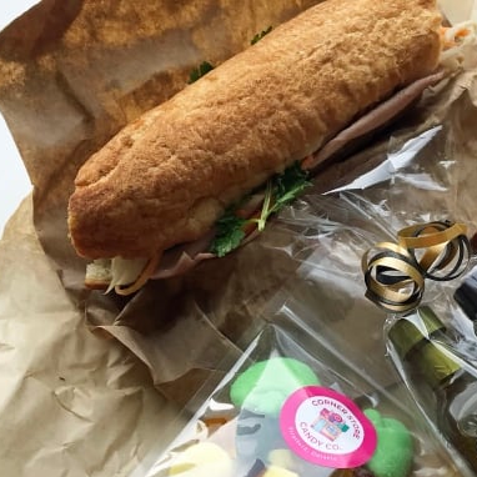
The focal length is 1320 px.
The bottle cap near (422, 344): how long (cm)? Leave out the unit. 2.8
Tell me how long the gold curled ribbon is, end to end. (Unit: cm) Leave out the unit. 4.5
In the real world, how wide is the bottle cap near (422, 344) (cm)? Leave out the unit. 1.9
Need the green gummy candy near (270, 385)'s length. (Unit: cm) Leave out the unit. 3.4
